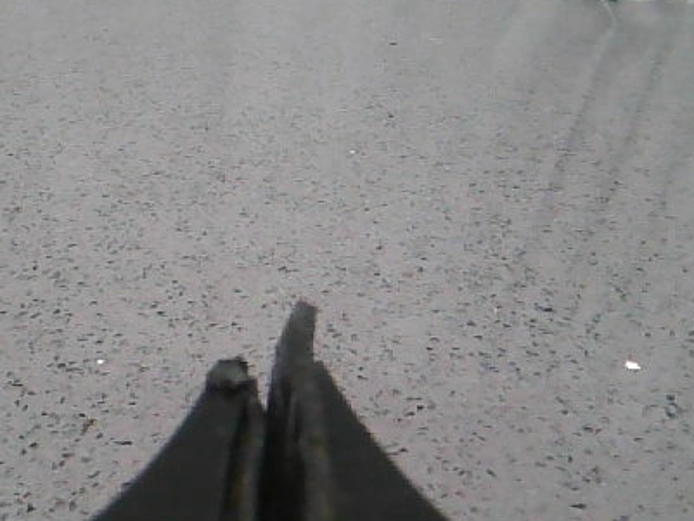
what is distance of pixel x=64, y=156 to the camera Answer: Approximately 37.4 cm.
How far from pixel x=127, y=414 is pixel x=64, y=156? Answer: Approximately 18.5 cm.
Tell me the distance between the camera and pixel x=127, y=414. Answer: Approximately 22.6 cm.
Check whether the distance from the camera to pixel x=563, y=255 exceeds 80 cm. Answer: No.
Tell me the distance between pixel x=237, y=475 and pixel x=75, y=520. Answer: Approximately 12.3 cm.
How far is pixel x=563, y=255 away from pixel x=653, y=334? Answer: Approximately 5.4 cm.
